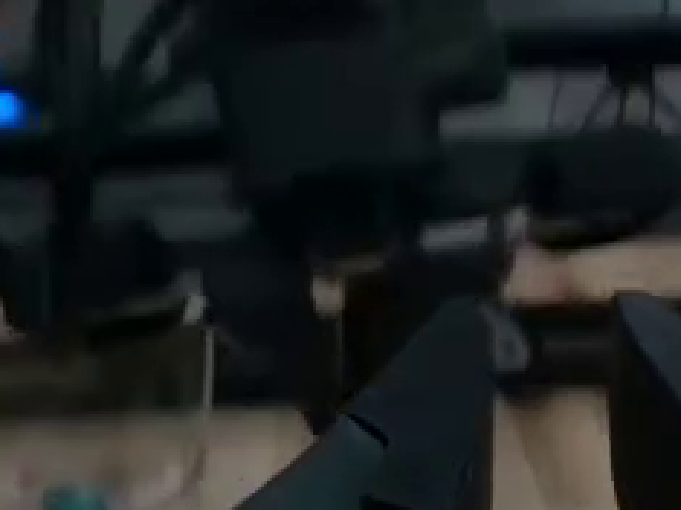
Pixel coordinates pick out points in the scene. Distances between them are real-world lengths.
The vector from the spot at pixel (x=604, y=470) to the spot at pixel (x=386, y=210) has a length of 31.6 centimeters.
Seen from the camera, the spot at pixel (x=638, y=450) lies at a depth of 8.6 centimeters.
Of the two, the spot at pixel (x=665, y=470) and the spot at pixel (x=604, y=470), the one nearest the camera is the spot at pixel (x=665, y=470).
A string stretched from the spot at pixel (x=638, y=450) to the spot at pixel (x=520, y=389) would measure 50.1 centimeters.
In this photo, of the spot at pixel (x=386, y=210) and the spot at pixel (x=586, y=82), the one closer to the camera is the spot at pixel (x=386, y=210).
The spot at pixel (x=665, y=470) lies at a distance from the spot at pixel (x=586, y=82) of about 84.6 centimeters.
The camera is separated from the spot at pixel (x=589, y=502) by 49.5 centimeters.
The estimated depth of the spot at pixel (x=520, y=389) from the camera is 57.6 centimeters.
